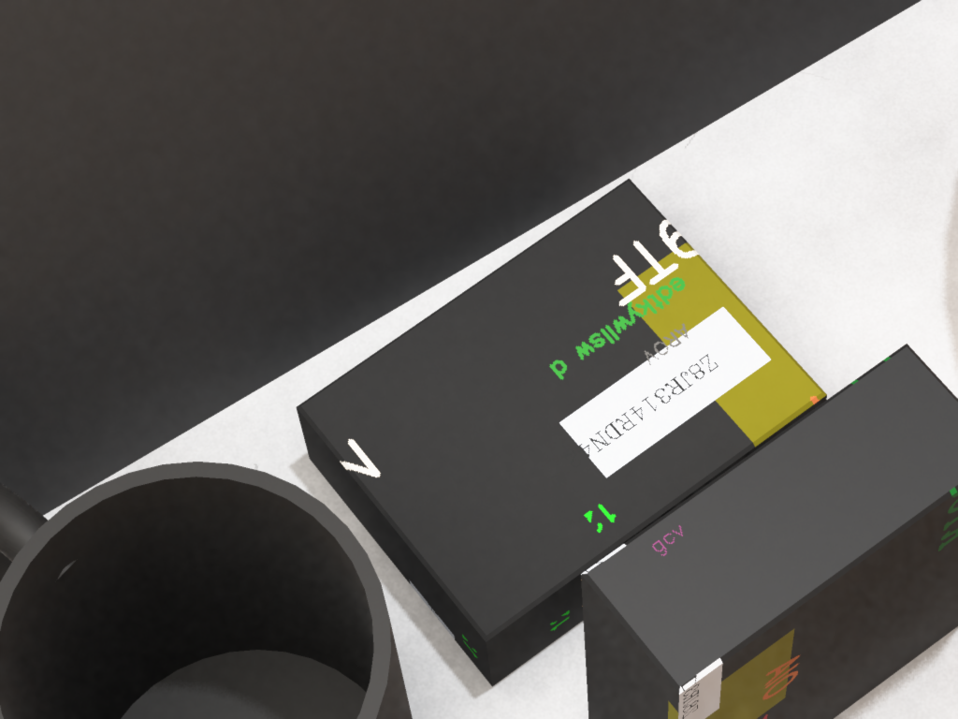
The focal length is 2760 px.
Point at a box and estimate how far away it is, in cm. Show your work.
Pixel: (551, 421)
Edges: (388, 555), (725, 283)
Size in pixels = √((725 - 388)² + (555 - 283)²) = 433 px
Real size ≈ 9.0 cm
Depth = focal length × real size / size in pixels = 2760 × 9.0 / 433 = 57.4 cm
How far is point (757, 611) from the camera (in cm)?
48.2
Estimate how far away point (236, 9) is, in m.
0.484
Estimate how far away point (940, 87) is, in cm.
62.7
